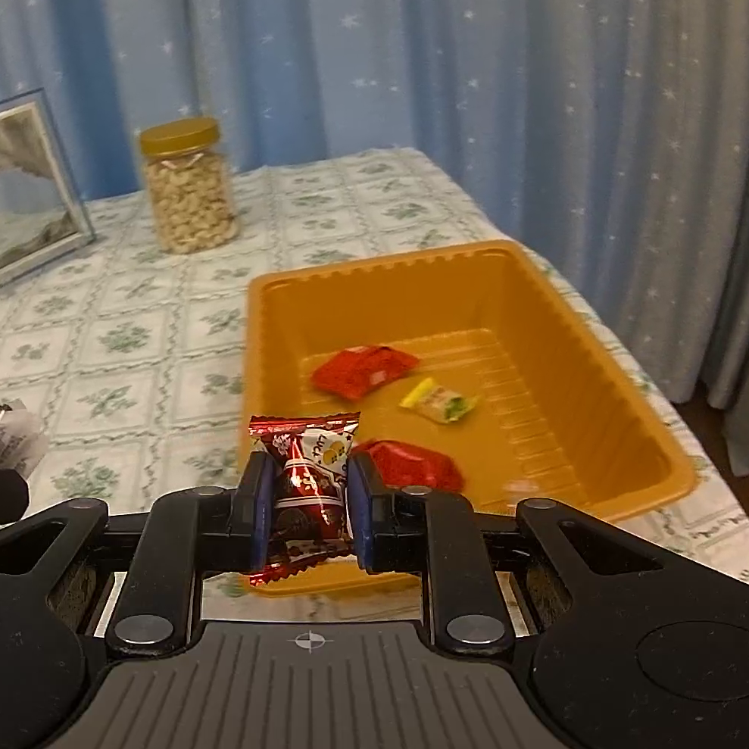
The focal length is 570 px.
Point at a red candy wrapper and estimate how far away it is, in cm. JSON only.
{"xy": [354, 372], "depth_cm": 38.7}
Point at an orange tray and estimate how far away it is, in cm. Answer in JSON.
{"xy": [560, 416], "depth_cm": 33.1}
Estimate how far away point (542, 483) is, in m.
0.307
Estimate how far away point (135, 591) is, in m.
0.064
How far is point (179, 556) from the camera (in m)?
0.073
